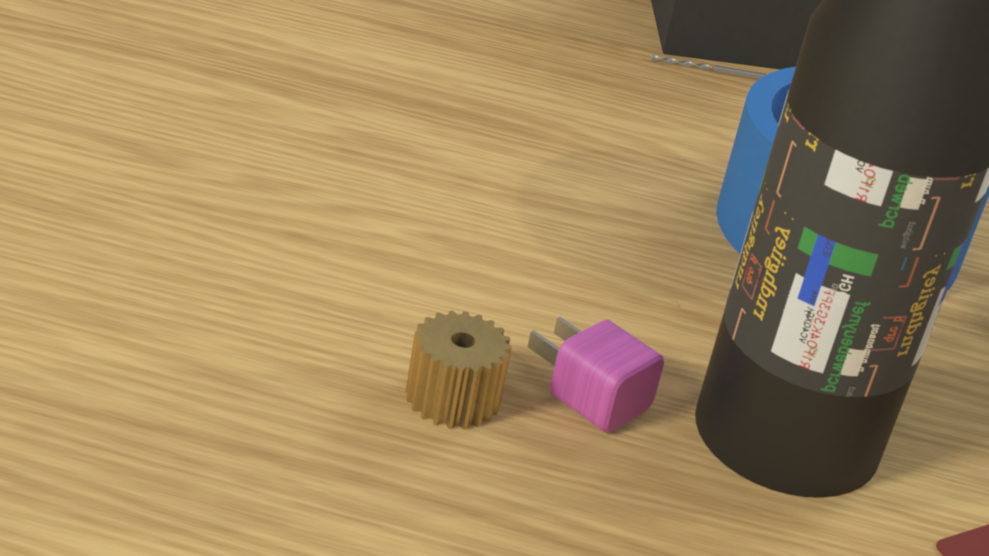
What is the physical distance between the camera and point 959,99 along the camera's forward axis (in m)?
0.40

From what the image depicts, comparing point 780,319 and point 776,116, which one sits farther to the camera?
point 776,116

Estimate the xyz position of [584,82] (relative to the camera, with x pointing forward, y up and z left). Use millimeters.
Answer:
(682, 85, -39)

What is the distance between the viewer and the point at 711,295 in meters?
0.56

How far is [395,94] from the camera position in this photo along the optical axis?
2.121ft

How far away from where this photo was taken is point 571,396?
0.49 m

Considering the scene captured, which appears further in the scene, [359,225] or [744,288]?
[359,225]

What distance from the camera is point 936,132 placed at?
407 mm

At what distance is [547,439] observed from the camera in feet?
1.58

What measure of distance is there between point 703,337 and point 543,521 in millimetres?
115

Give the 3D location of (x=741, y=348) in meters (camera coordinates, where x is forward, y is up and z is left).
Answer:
(0.468, -0.021, -0.073)

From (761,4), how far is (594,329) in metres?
0.26

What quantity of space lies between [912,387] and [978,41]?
16.8 centimetres

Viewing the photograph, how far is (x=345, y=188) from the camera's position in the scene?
582mm

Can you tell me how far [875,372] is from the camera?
45.3cm

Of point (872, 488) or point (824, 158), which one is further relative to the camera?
point (872, 488)

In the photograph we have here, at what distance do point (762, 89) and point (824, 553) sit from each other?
201 mm
